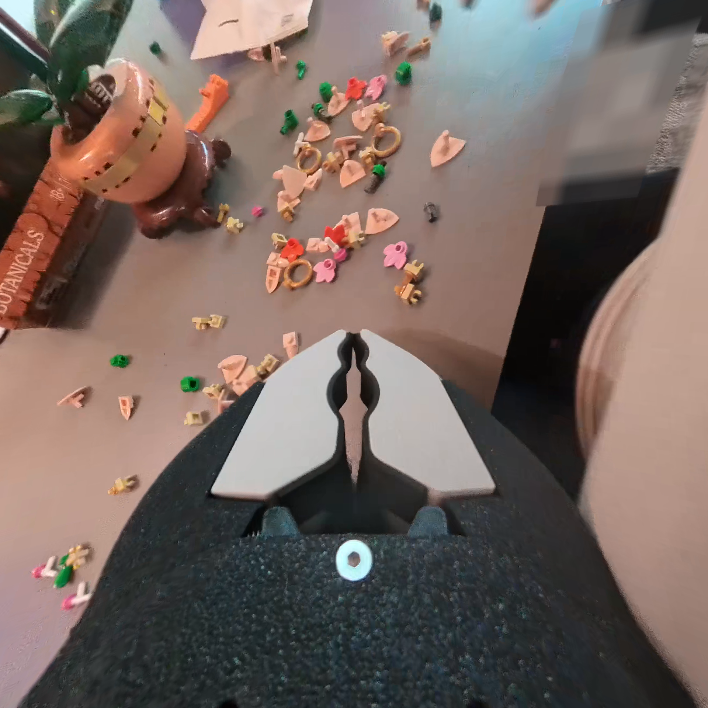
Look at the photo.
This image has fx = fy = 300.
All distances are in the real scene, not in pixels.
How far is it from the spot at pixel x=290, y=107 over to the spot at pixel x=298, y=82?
I get 2cm.
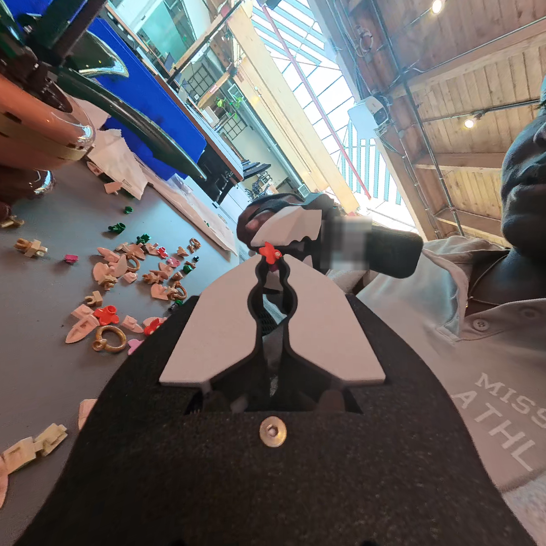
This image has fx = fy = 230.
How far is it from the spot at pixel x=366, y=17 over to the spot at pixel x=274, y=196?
I get 472cm.
